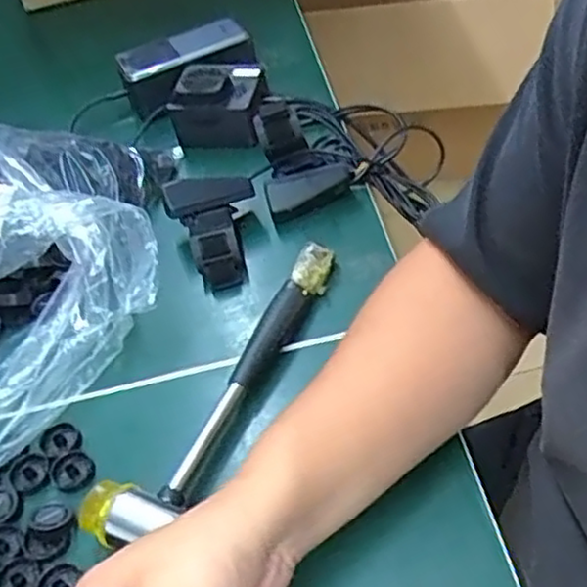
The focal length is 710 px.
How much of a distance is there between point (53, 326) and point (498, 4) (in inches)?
43.11

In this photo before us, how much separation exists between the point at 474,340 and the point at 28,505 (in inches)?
11.33

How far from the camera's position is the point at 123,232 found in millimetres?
515

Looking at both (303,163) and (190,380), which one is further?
(303,163)

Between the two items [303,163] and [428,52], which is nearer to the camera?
[303,163]

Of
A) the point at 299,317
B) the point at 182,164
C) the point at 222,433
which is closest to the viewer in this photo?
the point at 222,433

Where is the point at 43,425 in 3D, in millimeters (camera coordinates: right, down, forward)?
(-165, 87, 485)

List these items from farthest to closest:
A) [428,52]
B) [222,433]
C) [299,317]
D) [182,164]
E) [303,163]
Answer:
[428,52] > [182,164] > [303,163] > [299,317] > [222,433]

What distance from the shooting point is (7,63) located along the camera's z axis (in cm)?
91.3

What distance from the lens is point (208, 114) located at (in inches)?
24.83

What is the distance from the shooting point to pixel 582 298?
0.972 feet

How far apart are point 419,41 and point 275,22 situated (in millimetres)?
395

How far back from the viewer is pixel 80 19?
2.935ft

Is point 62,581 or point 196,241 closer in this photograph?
point 62,581

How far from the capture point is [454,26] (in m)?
1.289

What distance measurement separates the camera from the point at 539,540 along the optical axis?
367mm

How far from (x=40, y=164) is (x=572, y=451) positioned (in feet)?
1.500

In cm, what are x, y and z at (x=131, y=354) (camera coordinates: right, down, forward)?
(-11.3, 4.3, 51.1)

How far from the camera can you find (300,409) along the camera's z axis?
37.9 cm

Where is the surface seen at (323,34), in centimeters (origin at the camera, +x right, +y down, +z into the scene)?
(5.2, -44.9, 122.9)

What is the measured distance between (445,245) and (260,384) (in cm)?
16.1

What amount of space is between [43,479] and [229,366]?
0.136 meters

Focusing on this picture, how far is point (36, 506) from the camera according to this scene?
447 millimetres
